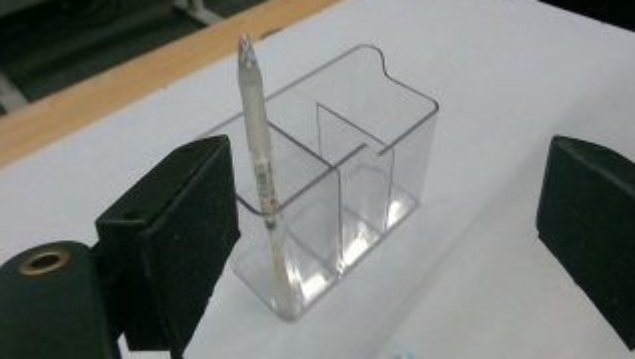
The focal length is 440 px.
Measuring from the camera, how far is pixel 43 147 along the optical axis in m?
0.40

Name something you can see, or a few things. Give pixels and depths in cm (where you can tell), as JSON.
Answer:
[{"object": "organizer", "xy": [335, 183], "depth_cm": 20.0}, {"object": "pen", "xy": [261, 157]}]

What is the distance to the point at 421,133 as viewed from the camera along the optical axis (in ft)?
0.79

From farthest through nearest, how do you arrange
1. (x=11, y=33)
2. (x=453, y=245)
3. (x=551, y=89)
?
1. (x=11, y=33)
2. (x=551, y=89)
3. (x=453, y=245)

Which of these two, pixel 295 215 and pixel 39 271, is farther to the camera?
pixel 295 215

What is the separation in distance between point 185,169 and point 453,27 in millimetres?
450

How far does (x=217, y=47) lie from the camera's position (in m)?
0.49

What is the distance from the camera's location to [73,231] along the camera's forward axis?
0.31m

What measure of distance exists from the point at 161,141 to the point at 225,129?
0.17m

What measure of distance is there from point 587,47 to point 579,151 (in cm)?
42.6

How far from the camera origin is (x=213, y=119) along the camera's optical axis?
38.3 cm

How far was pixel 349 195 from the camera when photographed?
21.7 centimetres

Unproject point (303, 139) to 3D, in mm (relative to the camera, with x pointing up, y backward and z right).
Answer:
(24, -264, -8)

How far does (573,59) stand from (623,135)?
114 millimetres

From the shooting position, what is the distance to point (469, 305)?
250 mm

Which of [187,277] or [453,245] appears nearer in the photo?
[187,277]

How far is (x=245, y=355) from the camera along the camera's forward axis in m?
0.24

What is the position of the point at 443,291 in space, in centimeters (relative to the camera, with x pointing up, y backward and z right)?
(-6.8, -25.8, 7.7)
